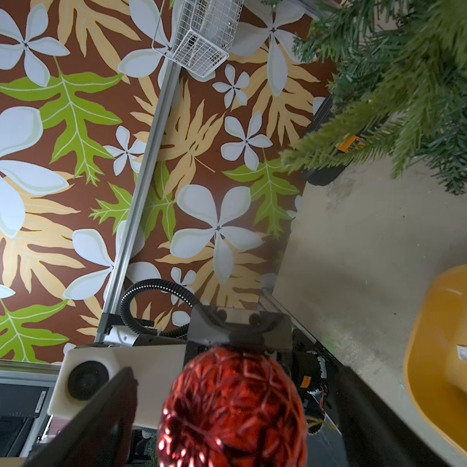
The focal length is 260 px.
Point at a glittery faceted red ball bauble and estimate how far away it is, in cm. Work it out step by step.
Location: (233, 417)
Edge pixels: (164, 407), (301, 407)
Size in pixels = 301 - 164 = 137 px
Real size ≈ 5.0 cm
Depth = focal length × real size / size in pixels = 260 × 5.0 / 137 = 9.5 cm
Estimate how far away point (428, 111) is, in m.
0.143
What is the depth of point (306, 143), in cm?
11.5
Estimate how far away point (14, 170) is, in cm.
55.1
